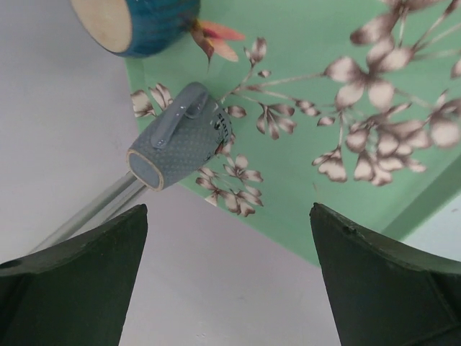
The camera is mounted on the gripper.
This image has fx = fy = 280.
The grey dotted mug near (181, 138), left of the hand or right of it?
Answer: It's left for the grey dotted mug near (181, 138).
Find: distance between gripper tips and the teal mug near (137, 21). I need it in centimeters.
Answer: Estimated at 13.3 centimeters.
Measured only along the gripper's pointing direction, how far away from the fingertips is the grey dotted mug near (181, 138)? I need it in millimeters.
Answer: Around 97 millimeters to go.
